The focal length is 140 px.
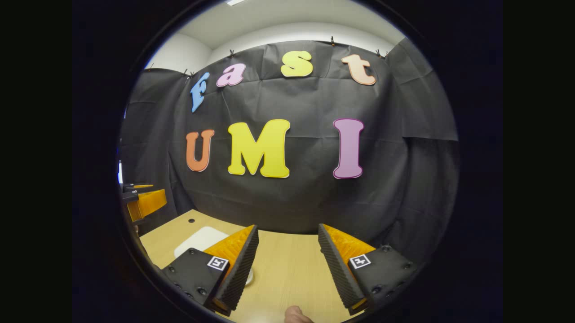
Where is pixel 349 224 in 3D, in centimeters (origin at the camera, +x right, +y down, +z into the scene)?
(33.9, 32.5, 63.4)

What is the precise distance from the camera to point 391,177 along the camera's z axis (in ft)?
1.827

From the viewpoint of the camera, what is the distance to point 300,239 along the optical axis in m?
0.597

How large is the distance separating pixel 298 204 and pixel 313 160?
255mm

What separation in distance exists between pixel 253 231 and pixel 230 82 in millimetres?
913

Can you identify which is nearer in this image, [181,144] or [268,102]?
[268,102]

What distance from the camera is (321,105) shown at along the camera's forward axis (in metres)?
0.558

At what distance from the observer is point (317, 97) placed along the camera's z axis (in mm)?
553

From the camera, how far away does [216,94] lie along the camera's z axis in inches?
24.91

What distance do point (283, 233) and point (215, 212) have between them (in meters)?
0.483

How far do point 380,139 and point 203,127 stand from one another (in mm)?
1020

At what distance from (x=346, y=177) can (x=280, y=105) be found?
0.511 meters

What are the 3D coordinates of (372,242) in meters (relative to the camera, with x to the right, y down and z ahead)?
(0.559, 0.532, 0.629)

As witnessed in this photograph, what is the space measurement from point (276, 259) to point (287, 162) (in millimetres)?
503

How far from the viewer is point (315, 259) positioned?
43.7cm

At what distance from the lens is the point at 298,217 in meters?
0.671

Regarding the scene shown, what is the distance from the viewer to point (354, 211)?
2.029 feet

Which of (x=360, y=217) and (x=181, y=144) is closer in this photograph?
(x=360, y=217)

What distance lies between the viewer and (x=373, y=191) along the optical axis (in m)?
0.586

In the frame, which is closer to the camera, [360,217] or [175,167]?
[360,217]

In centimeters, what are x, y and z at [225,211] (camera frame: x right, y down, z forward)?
(-38.8, 27.5, 75.2)
